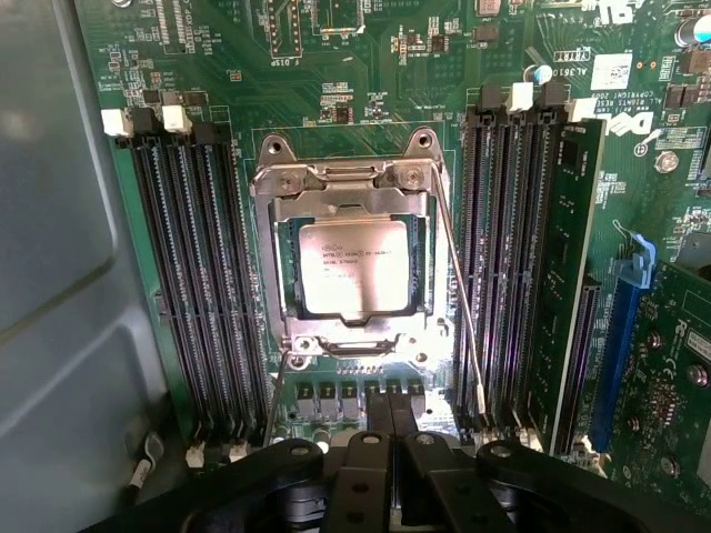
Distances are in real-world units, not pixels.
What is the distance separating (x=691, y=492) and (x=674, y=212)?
0.342 feet

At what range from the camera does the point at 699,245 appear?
0.490 feet

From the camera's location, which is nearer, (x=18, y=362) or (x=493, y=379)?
(x=18, y=362)

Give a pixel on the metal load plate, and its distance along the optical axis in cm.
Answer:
[332, 177], 16.2 cm

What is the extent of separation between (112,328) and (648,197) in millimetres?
217

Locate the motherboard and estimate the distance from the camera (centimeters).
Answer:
(367,67), 15.4 centimeters

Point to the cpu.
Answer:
[352, 268]

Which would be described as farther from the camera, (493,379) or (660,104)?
(493,379)

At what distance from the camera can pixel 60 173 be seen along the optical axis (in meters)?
0.142

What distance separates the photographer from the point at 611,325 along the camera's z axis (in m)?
0.192

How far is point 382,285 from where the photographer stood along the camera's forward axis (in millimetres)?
178

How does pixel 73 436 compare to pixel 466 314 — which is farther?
pixel 466 314

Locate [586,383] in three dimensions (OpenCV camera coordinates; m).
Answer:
(0.110, 0.053, 0.206)

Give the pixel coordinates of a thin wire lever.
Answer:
(461, 290)

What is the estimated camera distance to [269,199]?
16.8 cm

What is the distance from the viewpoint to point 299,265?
17.6 cm

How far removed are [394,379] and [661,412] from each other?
0.106m

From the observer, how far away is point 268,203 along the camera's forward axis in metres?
0.169

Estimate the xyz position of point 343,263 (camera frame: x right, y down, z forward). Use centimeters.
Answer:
(-0.4, -0.3, 17.4)

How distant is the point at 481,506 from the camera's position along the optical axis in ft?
0.250

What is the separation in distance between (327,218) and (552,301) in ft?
0.307
